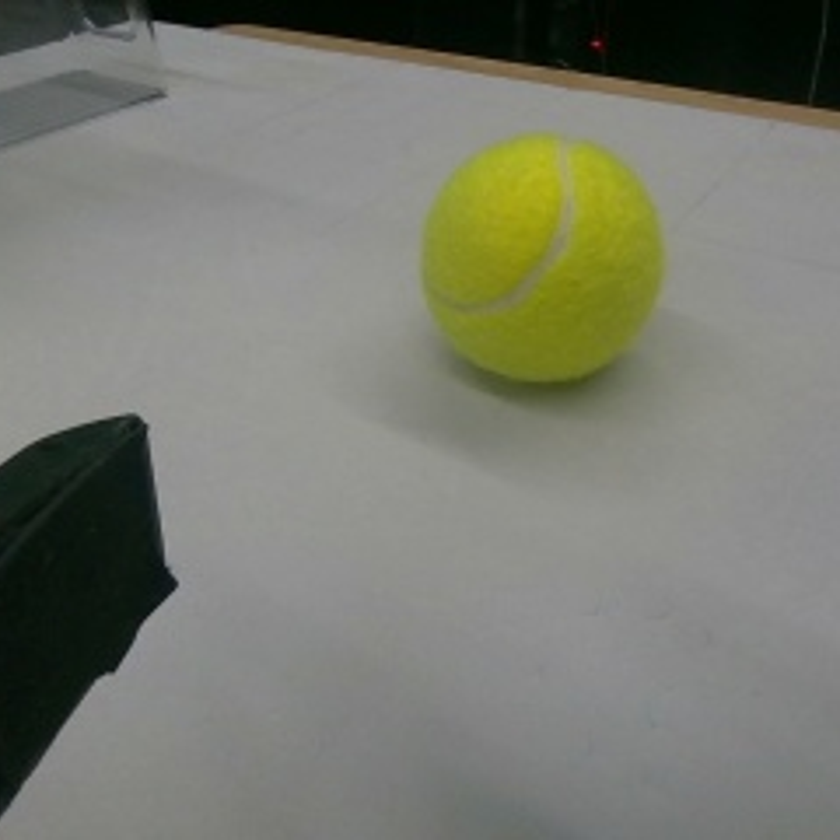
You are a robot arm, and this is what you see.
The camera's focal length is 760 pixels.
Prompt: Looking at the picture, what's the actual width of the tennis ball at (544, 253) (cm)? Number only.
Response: 6.0

